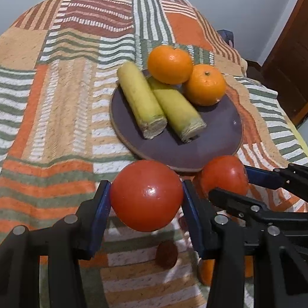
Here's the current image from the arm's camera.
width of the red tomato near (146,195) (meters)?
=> 0.043m
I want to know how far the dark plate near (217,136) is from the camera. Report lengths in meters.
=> 0.244m
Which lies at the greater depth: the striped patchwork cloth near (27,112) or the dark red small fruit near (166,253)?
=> the striped patchwork cloth
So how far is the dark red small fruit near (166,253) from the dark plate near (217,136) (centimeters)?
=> 17.1cm
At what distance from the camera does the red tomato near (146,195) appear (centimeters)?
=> 9.8cm
